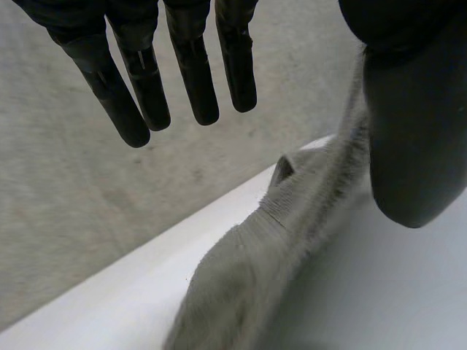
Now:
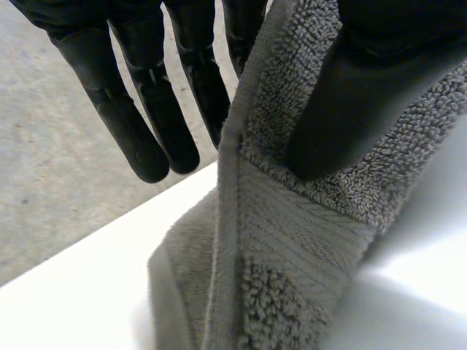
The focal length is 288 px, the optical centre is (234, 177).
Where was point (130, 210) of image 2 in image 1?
[87, 278]
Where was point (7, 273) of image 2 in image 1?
out of view
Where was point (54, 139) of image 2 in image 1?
[4, 204]
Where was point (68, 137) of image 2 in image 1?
[21, 201]
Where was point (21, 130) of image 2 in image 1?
out of view
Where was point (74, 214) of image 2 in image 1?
[21, 287]
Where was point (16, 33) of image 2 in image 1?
out of view
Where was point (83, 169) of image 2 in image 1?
[36, 235]
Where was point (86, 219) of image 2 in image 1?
[35, 292]
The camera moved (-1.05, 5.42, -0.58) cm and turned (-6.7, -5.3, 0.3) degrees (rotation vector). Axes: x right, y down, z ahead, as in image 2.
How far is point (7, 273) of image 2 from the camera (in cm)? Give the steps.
Same point in image 1: out of view, so can't triangulate
Depth by eye ≈ 44.0 cm
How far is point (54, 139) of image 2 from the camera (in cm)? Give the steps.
Same point in image 1: (4, 204)
Lens distortion: small
Without the rotation = (4, 204) rotated by (6.7, 5.3, -0.3) degrees = (46, 171)
Disparity in y = 171 - 139 = 32 px
Pixels from centre = 171 - 177 = -6 px
Depth = (focal length · move down - pixels from centre · move ahead) / disparity = (288 · 5.42 - (-6) · (-0.58)) / 32 = (1560.96 - 3.48) / 32 = 1557.48 / 32 = 48.7 cm
